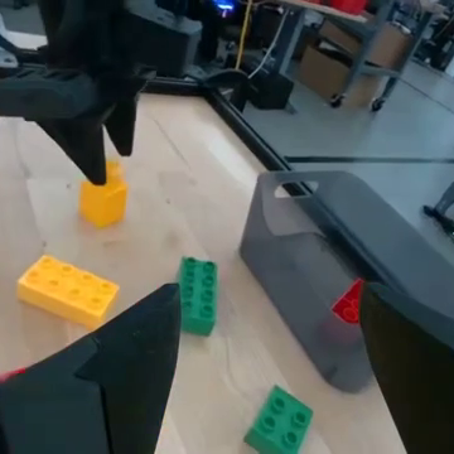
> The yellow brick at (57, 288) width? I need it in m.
Maybe 0.033 metres.
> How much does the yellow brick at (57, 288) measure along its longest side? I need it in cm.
My estimate is 6.3 centimetres.
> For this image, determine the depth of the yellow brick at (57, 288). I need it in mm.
Depth: 285 millimetres.
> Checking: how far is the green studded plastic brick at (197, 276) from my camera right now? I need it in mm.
Roughly 337 millimetres from the viewpoint.
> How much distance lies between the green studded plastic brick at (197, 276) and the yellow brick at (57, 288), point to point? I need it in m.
I get 0.107 metres.
